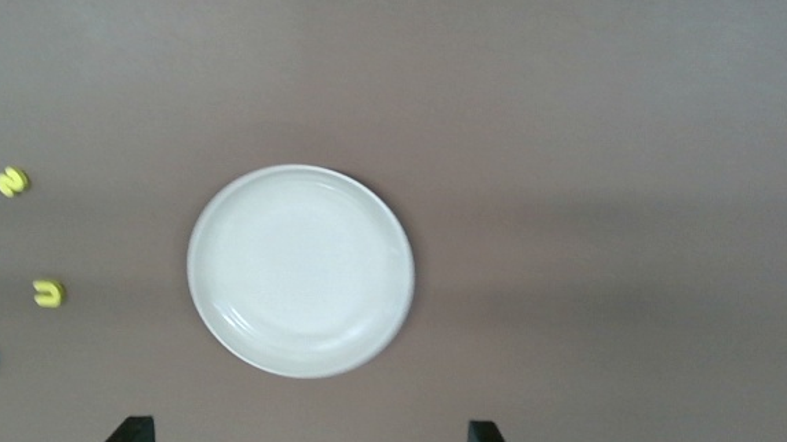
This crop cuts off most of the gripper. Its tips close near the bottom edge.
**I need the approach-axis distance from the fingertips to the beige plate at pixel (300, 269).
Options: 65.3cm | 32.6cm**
32.6cm

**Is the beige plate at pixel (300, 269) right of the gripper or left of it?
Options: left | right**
left

